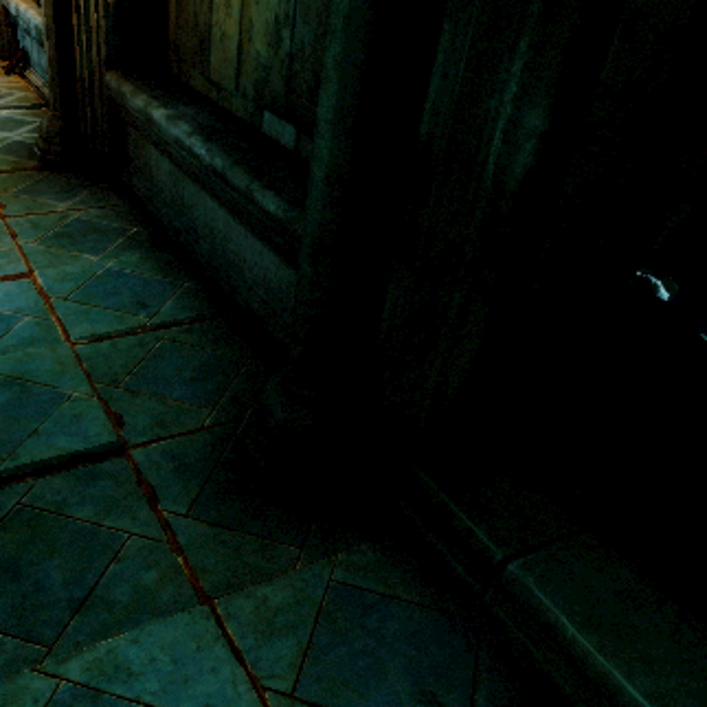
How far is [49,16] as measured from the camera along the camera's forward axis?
17.1ft

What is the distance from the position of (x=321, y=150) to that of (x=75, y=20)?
12.6 feet

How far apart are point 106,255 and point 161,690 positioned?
3.17 meters

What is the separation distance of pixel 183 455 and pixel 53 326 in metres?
1.35

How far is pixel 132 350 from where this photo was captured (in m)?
3.69

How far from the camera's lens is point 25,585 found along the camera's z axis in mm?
2397

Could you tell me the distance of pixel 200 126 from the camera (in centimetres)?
437

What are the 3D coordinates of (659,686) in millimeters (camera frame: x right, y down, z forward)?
(922, 1030, 2292)

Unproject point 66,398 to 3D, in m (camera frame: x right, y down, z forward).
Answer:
(-1.38, 0.22, 3.20)

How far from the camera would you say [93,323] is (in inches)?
149

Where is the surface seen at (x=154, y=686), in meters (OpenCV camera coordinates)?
(-0.63, 1.05, 2.12)

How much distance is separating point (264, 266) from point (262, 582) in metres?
2.03

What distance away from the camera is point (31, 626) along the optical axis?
2268 millimetres

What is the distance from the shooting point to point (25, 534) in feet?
8.47

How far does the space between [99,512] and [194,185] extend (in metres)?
2.62

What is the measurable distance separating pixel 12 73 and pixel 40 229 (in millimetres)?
4609

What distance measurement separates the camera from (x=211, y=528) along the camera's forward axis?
2750 millimetres

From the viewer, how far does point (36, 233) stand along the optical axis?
15.3 feet
